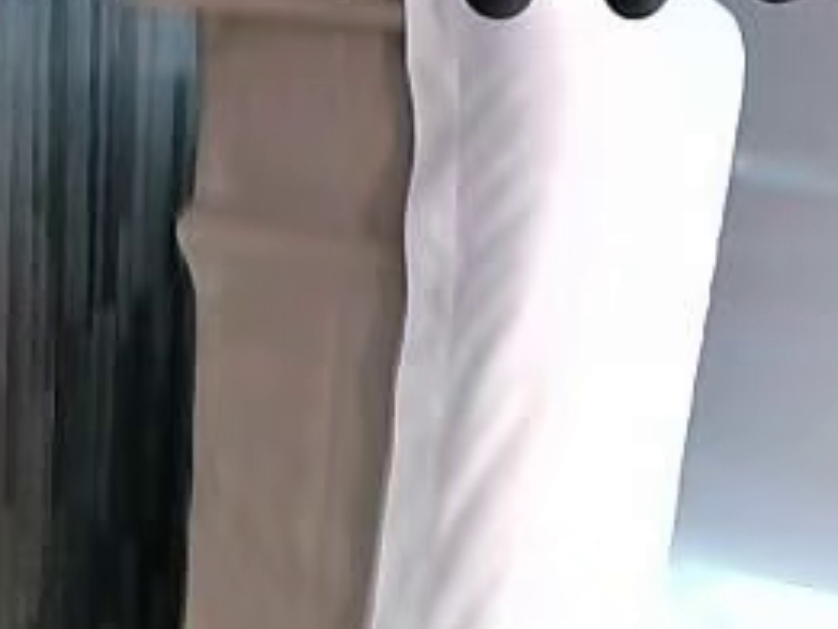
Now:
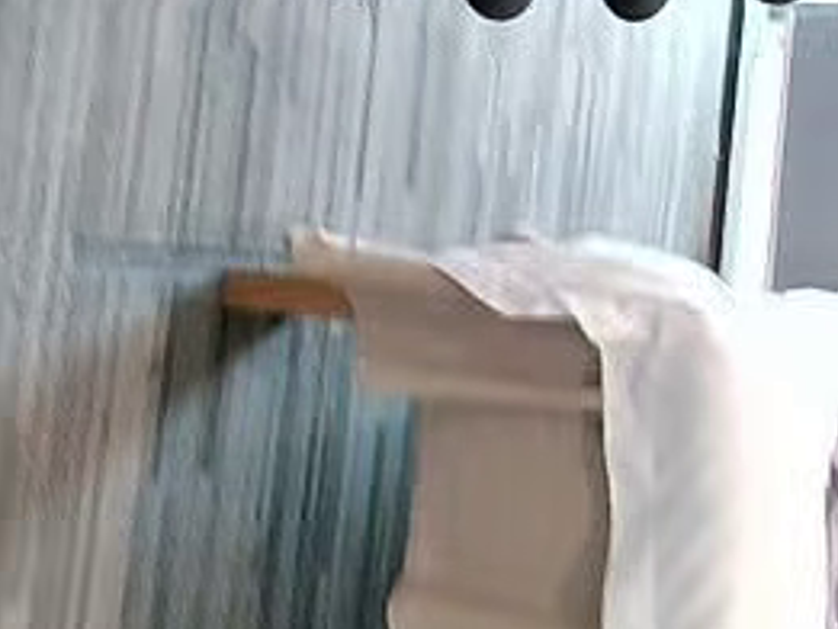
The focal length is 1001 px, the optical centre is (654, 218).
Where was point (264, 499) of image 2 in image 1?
[38, 131]
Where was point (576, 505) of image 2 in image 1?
[373, 124]
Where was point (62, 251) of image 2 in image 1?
out of view
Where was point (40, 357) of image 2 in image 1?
out of view
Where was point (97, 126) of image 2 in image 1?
out of view
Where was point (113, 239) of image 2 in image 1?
out of view
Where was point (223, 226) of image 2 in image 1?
out of view
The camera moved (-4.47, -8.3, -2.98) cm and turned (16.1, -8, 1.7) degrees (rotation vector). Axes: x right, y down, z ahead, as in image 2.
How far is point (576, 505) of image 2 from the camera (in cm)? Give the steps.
Match in image 1: (373, 124)
Lens distortion: small
Without the rotation = (373, 124) rotated by (-16.1, 8, -1.7) degrees = (519, 413)
Disparity in y = 413 - 505 = -92 px
Pixels from centre = 413 - 218 = 195 px
Depth = (focal length * move down - pixels from centre * move ahead) / disparity = (1001 * (-8.3) - 195 * (-2.98)) / (-92) = (-8308.3 - (-581.1)) / (-92) = -7727.2 / (-92) = 84.0 cm
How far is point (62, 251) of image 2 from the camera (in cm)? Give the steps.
Match in image 1: out of view, so can't triangulate
Depth ≈ 86.7 cm
